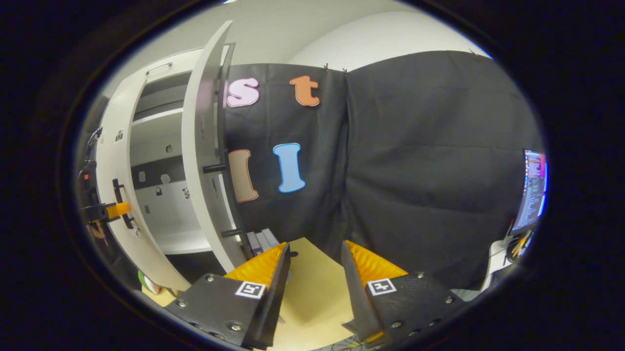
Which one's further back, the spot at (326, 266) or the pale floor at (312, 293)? The spot at (326, 266) lies farther out.
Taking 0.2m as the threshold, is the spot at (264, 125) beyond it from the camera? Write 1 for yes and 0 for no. 1
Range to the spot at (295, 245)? I'd say 0.471m.
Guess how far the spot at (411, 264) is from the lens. Somewhere near 0.366m.
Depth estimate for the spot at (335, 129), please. 0.525m or so.
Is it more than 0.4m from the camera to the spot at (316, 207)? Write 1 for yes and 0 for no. 1
